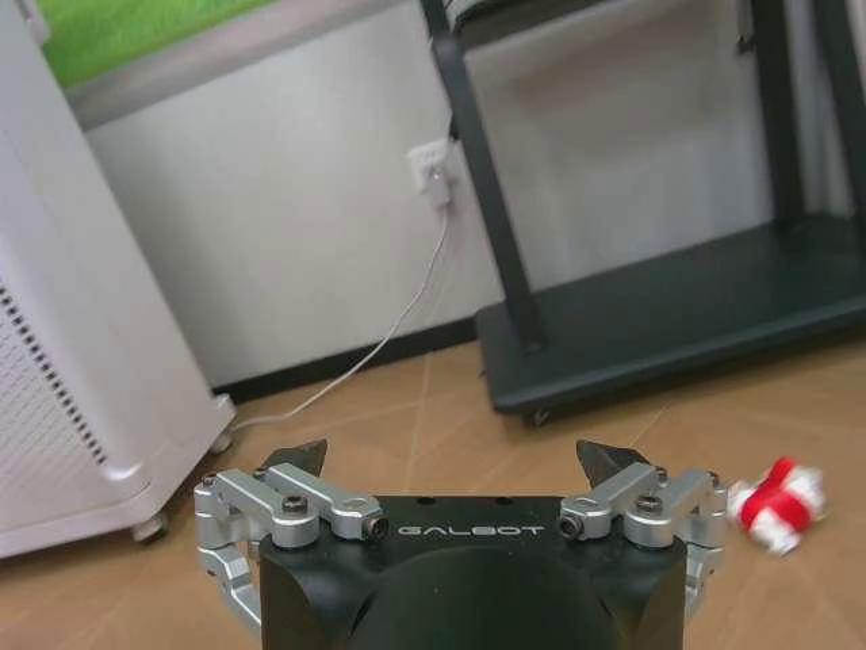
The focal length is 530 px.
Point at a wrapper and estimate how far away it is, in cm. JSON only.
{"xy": [774, 494], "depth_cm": 48.8}
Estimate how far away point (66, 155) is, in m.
0.83
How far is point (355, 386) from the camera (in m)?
1.19
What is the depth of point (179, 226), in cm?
118.0
